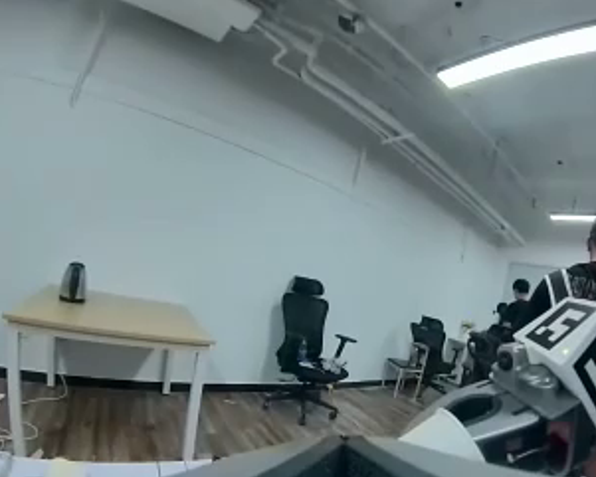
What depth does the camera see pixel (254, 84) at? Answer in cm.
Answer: approximately 264.3 cm
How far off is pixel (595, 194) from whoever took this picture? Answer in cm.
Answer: approximately 363.9 cm
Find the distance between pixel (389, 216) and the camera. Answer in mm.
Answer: approximately 3466 mm
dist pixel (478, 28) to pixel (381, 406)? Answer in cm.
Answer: approximately 383.5 cm
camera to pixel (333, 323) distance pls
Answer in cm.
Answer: approximately 308.2 cm
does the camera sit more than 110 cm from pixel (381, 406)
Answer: yes
